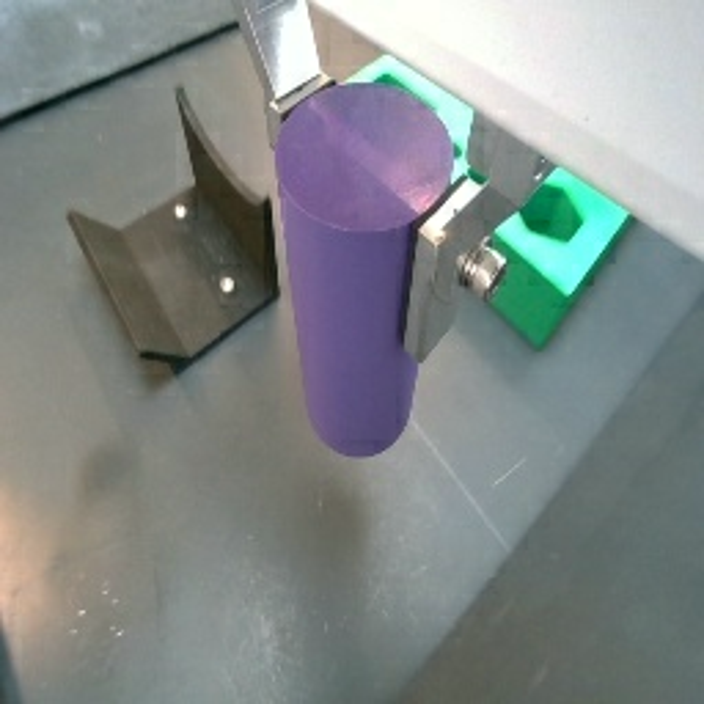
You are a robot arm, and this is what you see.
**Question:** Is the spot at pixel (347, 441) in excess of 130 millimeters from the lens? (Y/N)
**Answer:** Y

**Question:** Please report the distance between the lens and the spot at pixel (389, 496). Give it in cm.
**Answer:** about 27.0 centimeters

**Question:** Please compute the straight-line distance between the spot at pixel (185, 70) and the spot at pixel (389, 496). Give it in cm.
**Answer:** about 40.5 centimeters

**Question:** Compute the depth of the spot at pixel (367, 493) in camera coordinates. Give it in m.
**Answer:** about 0.270 meters

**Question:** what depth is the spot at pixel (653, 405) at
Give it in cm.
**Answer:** about 28.2 centimeters

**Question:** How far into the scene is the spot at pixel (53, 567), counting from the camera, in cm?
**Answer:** about 24.4 centimeters

